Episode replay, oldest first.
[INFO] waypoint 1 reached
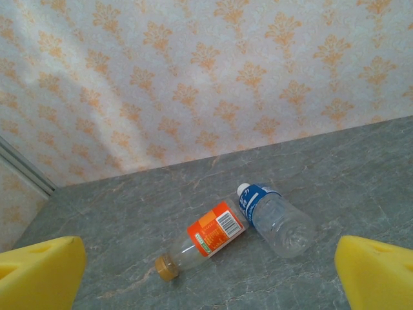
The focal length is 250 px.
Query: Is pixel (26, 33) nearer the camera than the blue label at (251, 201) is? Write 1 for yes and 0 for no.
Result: 0
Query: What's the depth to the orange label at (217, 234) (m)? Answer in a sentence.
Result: I'd say 0.380 meters.
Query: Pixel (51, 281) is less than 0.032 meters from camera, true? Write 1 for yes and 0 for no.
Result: 0
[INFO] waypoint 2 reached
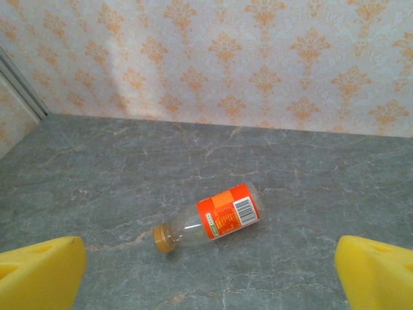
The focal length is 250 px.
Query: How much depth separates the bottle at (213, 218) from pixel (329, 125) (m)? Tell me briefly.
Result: Around 0.155 meters, I think.
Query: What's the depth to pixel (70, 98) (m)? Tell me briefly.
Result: Roughly 0.669 meters.
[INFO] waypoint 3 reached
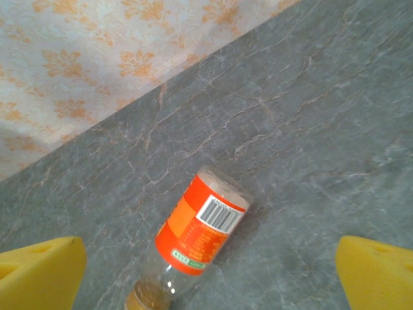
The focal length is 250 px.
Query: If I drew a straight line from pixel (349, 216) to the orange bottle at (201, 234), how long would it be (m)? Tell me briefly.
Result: approx 0.126 meters
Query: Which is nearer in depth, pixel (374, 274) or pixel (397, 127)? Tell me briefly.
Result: Looks like pixel (374, 274).
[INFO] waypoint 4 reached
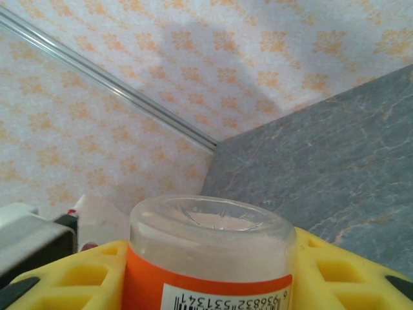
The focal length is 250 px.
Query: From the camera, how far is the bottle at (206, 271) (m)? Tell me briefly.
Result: About 0.061 meters.
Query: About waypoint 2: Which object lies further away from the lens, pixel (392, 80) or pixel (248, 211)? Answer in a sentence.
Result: That's pixel (392, 80).
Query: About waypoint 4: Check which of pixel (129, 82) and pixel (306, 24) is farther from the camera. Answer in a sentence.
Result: That's pixel (129, 82).
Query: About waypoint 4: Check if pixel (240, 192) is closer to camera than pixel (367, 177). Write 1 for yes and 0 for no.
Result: 0
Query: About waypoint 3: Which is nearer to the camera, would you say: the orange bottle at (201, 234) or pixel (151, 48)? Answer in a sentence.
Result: The orange bottle at (201, 234) is closer to the camera.
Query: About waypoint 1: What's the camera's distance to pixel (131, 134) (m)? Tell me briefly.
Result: 0.624 meters or so.
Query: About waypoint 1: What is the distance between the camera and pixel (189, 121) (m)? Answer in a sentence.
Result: That's 0.572 meters.
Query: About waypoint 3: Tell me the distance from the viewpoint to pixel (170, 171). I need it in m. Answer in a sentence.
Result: It's about 0.319 meters away.
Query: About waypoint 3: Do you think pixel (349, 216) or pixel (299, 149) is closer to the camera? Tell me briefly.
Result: Pixel (349, 216).
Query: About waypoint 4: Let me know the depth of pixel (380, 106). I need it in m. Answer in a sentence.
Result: The camera is 0.399 meters from pixel (380, 106).
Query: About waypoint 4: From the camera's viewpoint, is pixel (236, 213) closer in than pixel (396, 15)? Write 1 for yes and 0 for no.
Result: 1
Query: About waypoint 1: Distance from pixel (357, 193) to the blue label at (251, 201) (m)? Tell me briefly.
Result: Just about 0.171 meters.
